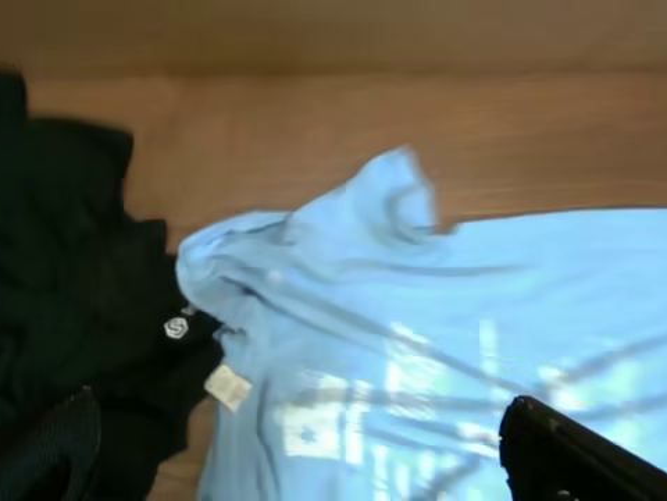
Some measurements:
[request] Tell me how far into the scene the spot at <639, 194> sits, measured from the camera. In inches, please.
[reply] about 19.1 in
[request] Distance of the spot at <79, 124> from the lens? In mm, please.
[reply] about 421 mm
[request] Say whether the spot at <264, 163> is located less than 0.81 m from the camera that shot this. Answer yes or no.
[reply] yes
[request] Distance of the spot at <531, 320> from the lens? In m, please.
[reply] about 0.443 m
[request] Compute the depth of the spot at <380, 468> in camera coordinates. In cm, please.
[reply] about 40.0 cm
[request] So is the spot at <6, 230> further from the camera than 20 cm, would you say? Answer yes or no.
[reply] yes
